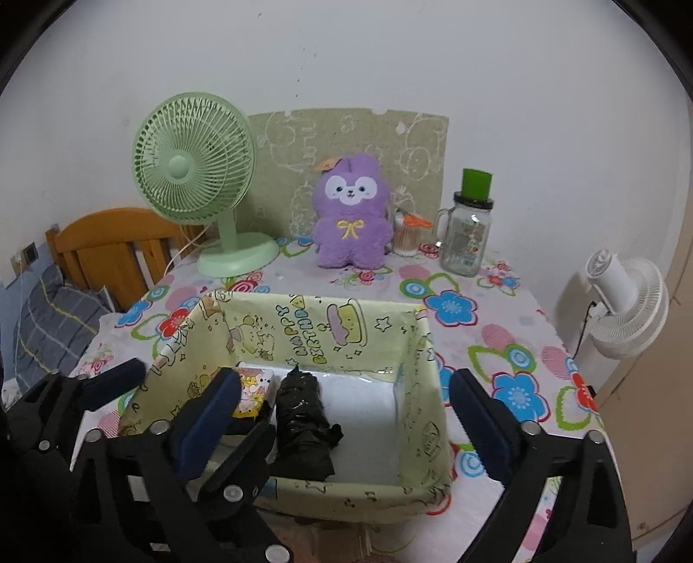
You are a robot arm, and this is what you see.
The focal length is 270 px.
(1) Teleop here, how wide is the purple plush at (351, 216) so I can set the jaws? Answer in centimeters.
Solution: ~13.4 cm
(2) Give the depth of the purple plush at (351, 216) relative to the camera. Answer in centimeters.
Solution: ~43.1 cm
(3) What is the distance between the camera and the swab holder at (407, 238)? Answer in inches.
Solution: ~19.1 in
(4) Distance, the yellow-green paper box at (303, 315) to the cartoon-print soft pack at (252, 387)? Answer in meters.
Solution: ~0.081 m
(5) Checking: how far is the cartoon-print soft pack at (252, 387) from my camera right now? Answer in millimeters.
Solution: ~220 mm
